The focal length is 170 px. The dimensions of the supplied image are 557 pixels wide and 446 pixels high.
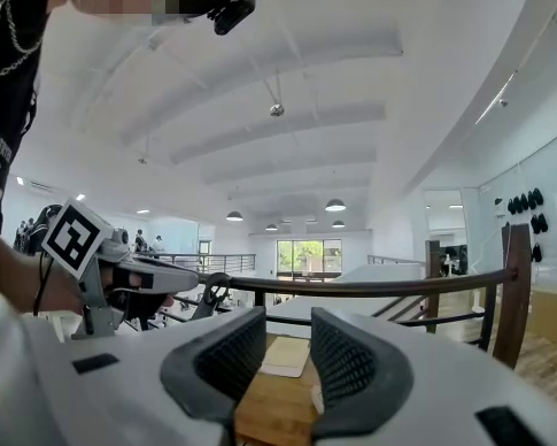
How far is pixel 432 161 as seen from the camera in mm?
1474

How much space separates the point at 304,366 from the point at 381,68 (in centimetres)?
328.7

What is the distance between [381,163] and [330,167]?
4.562 feet

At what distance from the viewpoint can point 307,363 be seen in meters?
0.573

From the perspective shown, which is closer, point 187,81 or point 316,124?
point 187,81

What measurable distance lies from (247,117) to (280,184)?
2.616 m

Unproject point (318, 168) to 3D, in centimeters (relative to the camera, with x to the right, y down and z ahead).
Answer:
(107.5, -147.3, 447.4)

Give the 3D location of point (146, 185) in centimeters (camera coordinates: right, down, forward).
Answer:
(-415.9, -114.6, 471.7)

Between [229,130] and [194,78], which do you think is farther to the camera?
[229,130]

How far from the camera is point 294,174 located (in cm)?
482.4

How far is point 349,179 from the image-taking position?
506.0 centimetres

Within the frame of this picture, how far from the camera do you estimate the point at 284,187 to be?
5.509 meters

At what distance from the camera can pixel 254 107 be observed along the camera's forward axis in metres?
2.742

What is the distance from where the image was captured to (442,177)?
2484 millimetres

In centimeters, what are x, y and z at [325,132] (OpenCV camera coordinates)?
(97.4, -189.8, 331.4)

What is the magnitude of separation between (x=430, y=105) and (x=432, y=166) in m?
0.722

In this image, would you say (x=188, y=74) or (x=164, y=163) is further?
(x=164, y=163)

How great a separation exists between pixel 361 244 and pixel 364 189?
6.541ft

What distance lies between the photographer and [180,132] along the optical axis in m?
3.310

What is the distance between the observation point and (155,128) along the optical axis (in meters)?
2.769

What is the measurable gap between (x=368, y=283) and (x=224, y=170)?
196.19 inches

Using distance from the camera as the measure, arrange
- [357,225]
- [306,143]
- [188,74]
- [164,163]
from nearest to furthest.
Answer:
[188,74]
[306,143]
[164,163]
[357,225]

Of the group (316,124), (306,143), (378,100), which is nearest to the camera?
(378,100)
